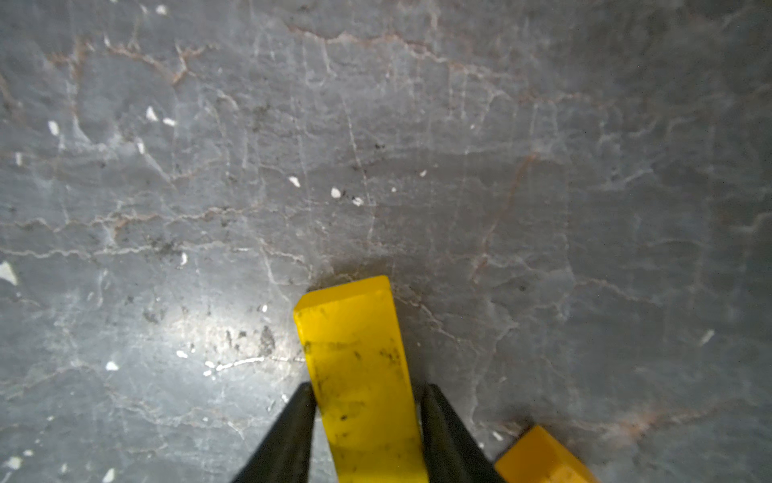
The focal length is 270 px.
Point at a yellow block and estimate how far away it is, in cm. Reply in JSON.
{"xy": [347, 324], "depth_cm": 7.8}
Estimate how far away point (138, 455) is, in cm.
10.6
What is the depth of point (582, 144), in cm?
8.6
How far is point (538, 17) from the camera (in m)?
0.081
